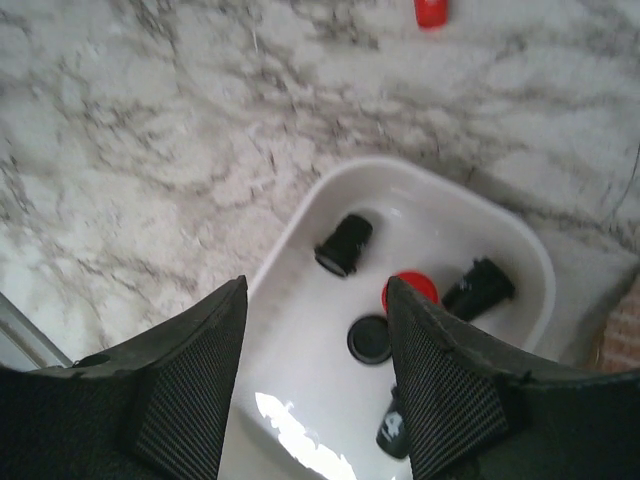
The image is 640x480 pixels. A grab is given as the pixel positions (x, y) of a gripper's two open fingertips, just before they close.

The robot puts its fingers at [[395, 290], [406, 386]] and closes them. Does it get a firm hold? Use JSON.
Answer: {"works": false, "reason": "blocked"}

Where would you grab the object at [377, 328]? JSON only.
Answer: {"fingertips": [[339, 339], [402, 338]]}

